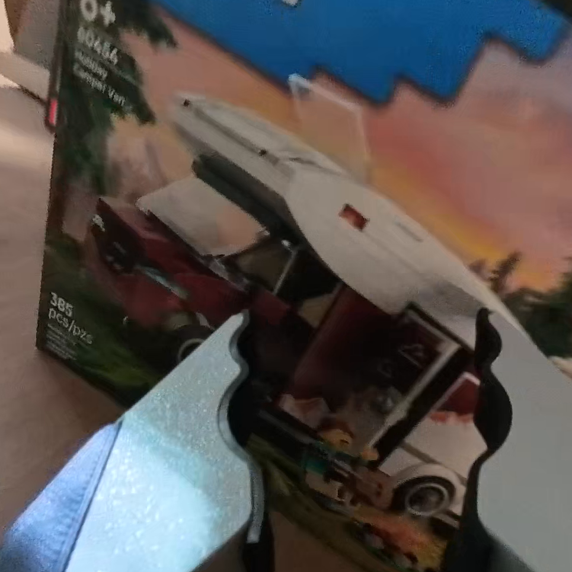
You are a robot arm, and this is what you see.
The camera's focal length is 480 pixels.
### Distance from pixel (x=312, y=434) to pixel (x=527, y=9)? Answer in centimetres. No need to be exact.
~16 centimetres.

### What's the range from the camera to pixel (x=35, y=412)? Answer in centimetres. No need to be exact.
~23 centimetres.

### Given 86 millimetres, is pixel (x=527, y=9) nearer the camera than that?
No.

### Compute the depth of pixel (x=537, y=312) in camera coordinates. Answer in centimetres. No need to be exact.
~14 centimetres.

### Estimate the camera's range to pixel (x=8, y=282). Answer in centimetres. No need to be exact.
~30 centimetres.

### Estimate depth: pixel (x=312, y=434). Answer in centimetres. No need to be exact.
~19 centimetres.

